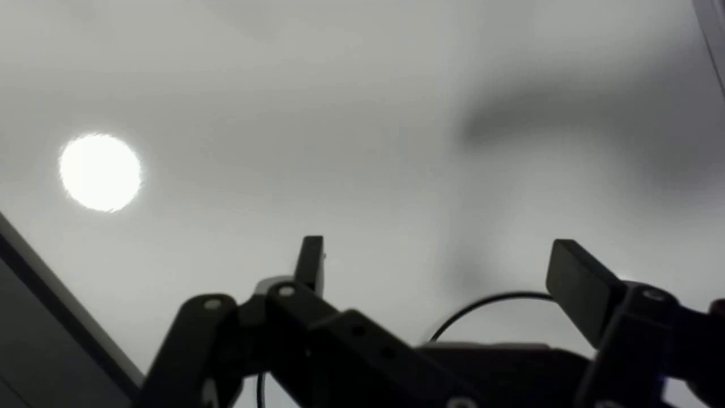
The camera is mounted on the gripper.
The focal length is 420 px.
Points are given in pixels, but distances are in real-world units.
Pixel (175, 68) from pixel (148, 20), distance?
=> around 31 mm
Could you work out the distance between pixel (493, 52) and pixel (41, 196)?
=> around 318 mm
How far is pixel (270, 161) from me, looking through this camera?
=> around 284 mm
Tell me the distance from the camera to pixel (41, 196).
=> around 283 mm
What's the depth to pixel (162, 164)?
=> around 281 mm
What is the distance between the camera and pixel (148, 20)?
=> around 256 mm
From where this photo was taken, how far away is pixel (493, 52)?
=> around 270 mm
